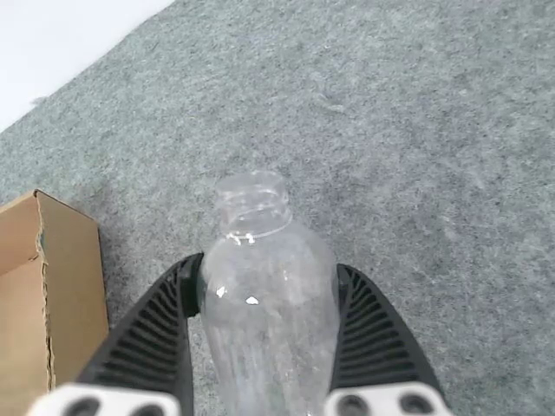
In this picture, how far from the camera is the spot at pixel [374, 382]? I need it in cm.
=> Around 8.3 cm
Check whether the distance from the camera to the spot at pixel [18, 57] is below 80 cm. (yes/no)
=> Yes
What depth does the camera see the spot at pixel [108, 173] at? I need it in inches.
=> Around 12.4 in
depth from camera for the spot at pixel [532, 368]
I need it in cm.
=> Around 17.2 cm
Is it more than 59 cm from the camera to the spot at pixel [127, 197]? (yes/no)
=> No
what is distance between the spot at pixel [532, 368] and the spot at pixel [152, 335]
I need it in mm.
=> Around 165 mm
